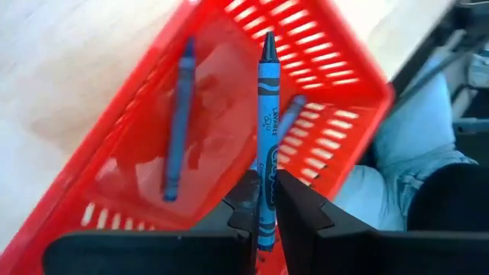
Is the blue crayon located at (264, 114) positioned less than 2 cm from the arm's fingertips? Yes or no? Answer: No.
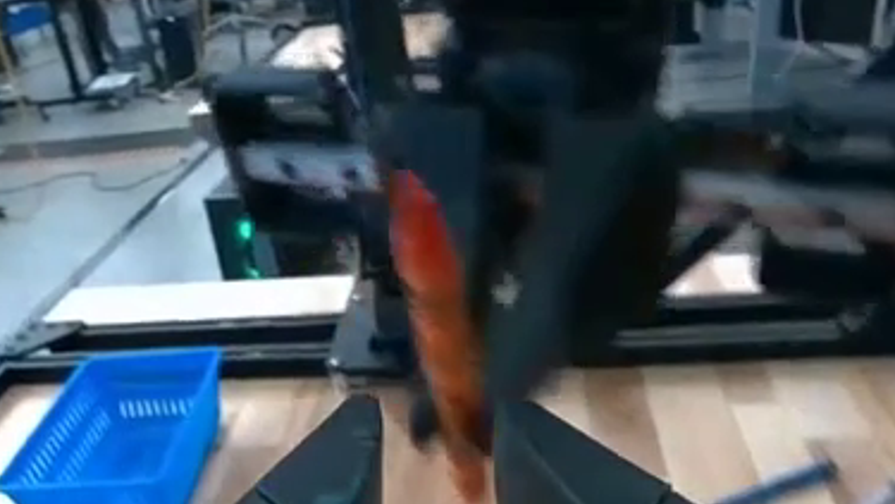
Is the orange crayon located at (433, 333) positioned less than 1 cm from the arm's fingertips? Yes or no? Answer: No.
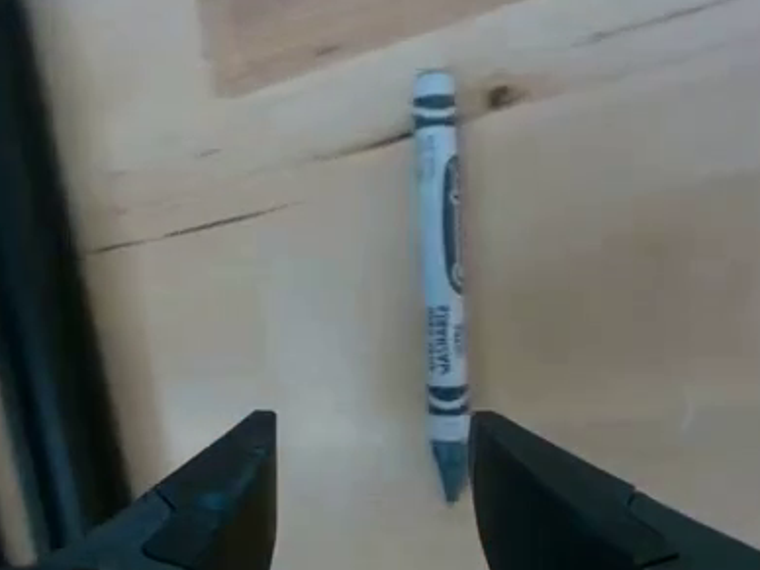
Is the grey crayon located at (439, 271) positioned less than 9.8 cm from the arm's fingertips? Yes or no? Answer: Yes.
